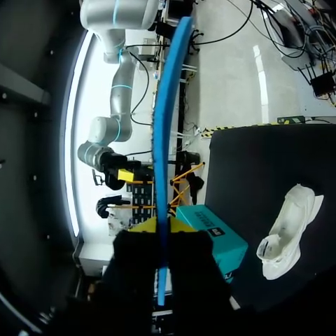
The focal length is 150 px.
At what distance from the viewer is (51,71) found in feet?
6.508

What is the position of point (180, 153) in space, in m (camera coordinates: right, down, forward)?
(0.271, -0.315, 3.231)

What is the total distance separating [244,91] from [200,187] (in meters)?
1.669

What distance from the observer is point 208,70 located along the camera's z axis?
2.051 m

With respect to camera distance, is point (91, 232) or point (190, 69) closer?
point (190, 69)

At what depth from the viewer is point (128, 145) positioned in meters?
3.069

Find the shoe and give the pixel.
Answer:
(287,231)

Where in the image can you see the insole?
[168,126]

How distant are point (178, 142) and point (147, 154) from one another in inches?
30.49

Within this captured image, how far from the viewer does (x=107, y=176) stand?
1.379ft

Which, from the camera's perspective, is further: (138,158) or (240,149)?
(138,158)

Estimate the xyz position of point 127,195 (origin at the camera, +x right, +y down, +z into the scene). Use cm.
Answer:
(-81.3, 56.5, 288.9)

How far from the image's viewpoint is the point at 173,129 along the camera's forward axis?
3287 millimetres

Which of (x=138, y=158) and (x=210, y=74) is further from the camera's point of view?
(x=138, y=158)

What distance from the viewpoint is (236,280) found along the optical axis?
428mm

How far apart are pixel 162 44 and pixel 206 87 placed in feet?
4.361

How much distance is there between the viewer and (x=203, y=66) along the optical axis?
7.171ft

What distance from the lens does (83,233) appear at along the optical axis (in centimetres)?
303.9

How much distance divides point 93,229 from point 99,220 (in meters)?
0.341
